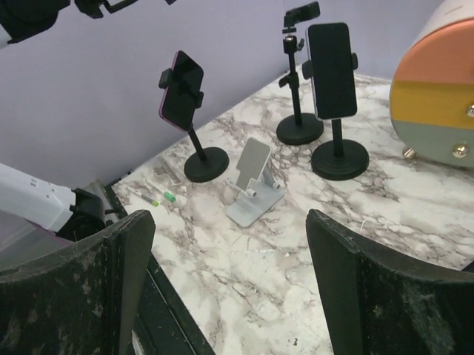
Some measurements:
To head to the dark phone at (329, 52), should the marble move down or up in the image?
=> up
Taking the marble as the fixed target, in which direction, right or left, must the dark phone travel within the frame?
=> left
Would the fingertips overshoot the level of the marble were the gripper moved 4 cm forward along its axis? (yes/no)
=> No.
